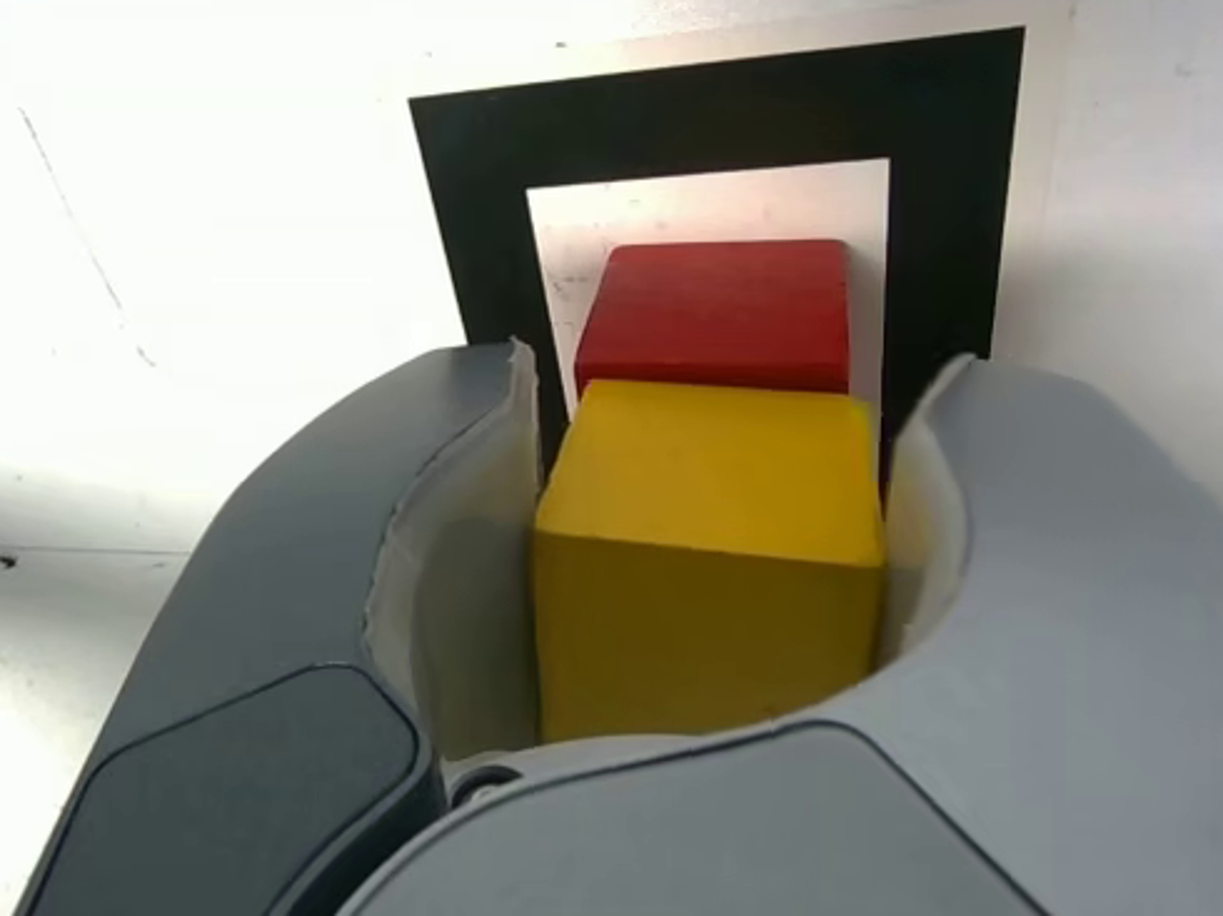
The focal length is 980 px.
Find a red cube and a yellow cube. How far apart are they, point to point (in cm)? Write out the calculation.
Red cube: at (722, 315), depth ≈ 14.9 cm
Yellow cube: at (710, 557), depth ≈ 10.9 cm
Offset across the image ≈ 3.4 cm
Depth offset = 14.9 - 10.9 = 4.0 cm
Distance = √(offset across the image² + depth offset²) = √(3.4² + 4.0²) = 5.2 cm
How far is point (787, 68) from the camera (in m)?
0.153
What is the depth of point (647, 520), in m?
0.114
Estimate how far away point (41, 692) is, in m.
0.319
